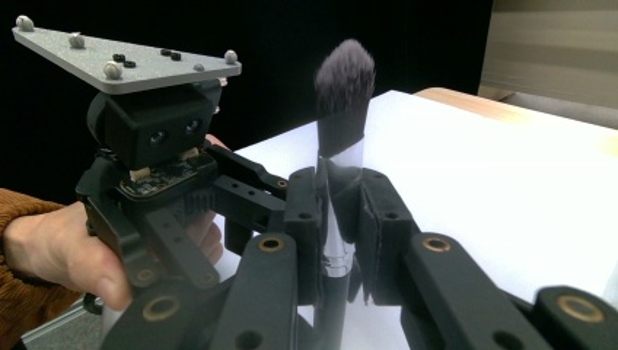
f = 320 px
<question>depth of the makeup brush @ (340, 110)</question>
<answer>approx. 78 millimetres</answer>
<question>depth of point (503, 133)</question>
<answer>approx. 392 millimetres</answer>
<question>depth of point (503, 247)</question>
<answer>approx. 254 millimetres</answer>
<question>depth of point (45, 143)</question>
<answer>approx. 690 millimetres</answer>
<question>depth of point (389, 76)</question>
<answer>approx. 1024 millimetres</answer>
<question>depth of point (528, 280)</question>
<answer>approx. 226 millimetres</answer>
